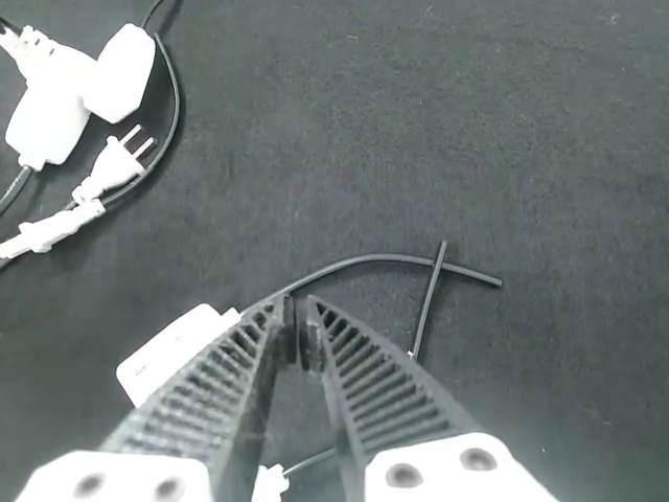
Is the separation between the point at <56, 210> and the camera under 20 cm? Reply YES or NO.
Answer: NO
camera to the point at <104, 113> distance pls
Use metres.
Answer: 0.264
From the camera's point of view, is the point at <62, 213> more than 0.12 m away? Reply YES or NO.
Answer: YES
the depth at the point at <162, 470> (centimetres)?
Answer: 7.7
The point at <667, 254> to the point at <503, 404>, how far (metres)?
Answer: 0.101
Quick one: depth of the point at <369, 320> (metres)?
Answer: 0.218
